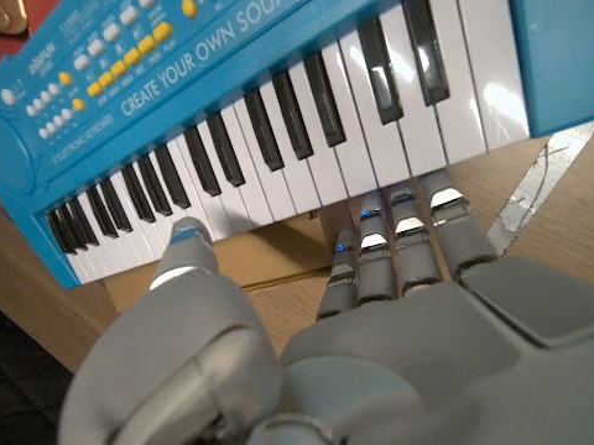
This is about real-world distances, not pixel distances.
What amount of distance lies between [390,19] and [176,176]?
0.144m

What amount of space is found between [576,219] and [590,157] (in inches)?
1.46

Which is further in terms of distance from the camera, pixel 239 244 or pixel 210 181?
pixel 239 244

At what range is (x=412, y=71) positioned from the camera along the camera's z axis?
0.387 ft

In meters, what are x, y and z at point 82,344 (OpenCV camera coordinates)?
(-0.397, 0.210, 0.526)

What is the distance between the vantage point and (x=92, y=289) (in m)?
0.463

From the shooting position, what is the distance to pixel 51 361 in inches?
23.82

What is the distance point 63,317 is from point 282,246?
21.57 inches

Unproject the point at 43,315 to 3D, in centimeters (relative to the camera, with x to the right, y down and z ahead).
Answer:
(-49.4, 17.0, 56.3)

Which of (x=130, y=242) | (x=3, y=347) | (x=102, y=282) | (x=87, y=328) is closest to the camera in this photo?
(x=130, y=242)

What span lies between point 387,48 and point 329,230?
0.108 meters

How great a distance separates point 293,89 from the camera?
5.49 inches

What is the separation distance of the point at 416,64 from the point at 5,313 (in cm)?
90.5

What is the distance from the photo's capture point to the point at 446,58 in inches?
4.43

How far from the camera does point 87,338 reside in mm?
512

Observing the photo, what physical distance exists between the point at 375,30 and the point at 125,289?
318mm

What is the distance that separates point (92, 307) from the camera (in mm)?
477

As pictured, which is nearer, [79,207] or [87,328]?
[79,207]

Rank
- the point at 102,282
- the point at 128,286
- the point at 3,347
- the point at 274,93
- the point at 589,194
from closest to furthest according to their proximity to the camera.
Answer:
the point at 274,93 < the point at 589,194 < the point at 128,286 < the point at 102,282 < the point at 3,347

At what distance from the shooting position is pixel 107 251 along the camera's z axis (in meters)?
0.246

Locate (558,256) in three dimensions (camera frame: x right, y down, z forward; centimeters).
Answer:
(18.6, 2.2, 18.2)

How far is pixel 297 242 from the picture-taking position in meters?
0.202

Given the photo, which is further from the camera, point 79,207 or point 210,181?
point 79,207
